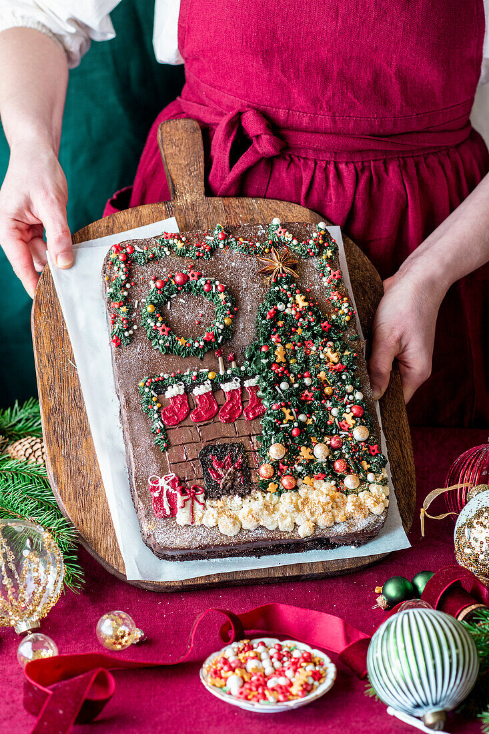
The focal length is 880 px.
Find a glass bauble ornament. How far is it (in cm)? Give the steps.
Location: (423, 664)
Opposite edges: (395, 614), (442, 727)
Size in the image = sqrt((442 - 395)**2 + (727 - 614)**2) = 122 px
True size ~ 9.3 cm
Depth = focal length * true size / size in the image = 880 * 9.3 / 122 = 67.1 cm
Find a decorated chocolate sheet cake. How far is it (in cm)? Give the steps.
Location: (245, 393)
Opposite edges: (201, 231), (285, 551)
Size in the image = sqrt((285 - 201)**2 + (551 - 231)**2) = 331 px
True size ~ 32.8 cm
Depth = focal length * true size / size in the image = 880 * 32.8 / 331 = 87.2 cm
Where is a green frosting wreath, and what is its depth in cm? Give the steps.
Location: (196, 289)
Opposite edges: (141, 317), (235, 309)
Size in the image = sqrt((235 - 141)**2 + (317 - 309)**2) = 94 px
True size ~ 9.7 cm
Depth = focal length * true size / size in the image = 880 * 9.7 / 94 = 90.8 cm
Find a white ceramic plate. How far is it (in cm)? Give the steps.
Location: (278, 704)
Opposite edges: (206, 687), (335, 675)
Size in the image = sqrt((335 - 206)**2 + (687 - 675)**2) = 130 px
True size ~ 10.2 cm
Depth = focal length * true size / size in the image = 880 * 10.2 / 130 = 69.0 cm
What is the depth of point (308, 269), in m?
0.946
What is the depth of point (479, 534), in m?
0.764
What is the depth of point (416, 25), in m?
0.923
